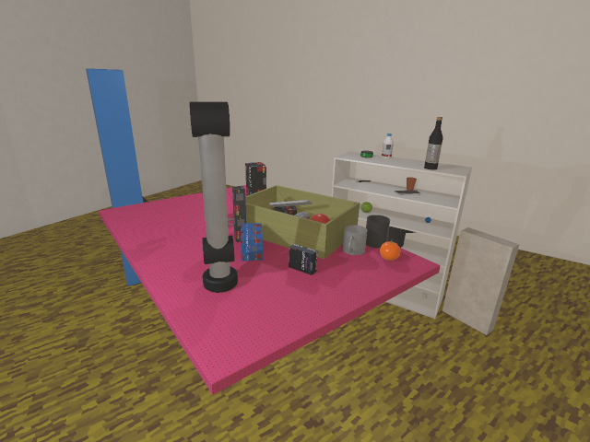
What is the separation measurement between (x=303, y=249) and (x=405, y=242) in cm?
163.6

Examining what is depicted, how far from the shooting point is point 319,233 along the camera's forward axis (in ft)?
3.536

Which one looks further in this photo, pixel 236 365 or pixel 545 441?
pixel 545 441

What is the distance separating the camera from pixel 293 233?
1136 mm

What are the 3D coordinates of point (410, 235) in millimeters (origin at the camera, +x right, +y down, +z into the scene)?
(841, 104, 2480)

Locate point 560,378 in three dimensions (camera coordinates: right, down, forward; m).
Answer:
(1.435, 0.851, 1.847)

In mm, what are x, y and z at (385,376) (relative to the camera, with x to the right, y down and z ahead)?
(487, 833, 1830)

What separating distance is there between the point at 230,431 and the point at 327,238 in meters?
1.063

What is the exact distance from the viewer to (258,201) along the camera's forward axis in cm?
135.4

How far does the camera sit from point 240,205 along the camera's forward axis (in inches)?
45.33

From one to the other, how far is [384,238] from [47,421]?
1.704 m

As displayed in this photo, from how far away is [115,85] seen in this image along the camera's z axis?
2.098 metres

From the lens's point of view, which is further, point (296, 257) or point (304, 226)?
point (304, 226)

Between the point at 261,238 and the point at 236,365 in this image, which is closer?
the point at 236,365

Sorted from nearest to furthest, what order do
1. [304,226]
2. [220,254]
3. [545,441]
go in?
[220,254]
[304,226]
[545,441]

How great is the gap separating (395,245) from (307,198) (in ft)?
1.409

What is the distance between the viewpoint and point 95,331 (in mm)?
2099

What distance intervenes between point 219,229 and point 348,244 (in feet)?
1.414

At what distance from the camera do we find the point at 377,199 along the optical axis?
252.8cm

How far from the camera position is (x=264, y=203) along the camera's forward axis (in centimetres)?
139.0

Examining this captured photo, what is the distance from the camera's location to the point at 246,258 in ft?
3.516

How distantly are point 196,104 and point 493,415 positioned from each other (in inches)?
74.07

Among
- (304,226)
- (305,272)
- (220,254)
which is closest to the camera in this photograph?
(220,254)
